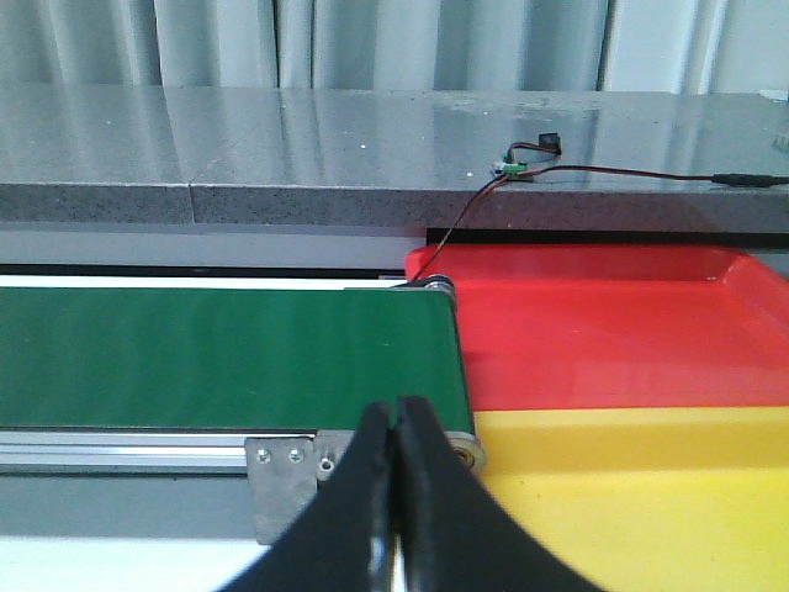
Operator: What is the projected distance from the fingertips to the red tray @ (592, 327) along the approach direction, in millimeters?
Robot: Close to 372 millimeters.
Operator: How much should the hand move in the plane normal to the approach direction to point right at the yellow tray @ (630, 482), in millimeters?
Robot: You'd move 134 millimeters to the right and 162 millimeters down.
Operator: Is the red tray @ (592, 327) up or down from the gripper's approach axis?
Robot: To aim directly at the red tray @ (592, 327), the end effector must shift, in its own frame, down.
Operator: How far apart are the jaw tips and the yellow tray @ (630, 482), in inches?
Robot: The gap is 11.2 inches.
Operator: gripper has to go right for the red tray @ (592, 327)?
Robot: yes
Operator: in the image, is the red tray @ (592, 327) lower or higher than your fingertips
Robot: In the image, the red tray @ (592, 327) appears higher than the fingertips.
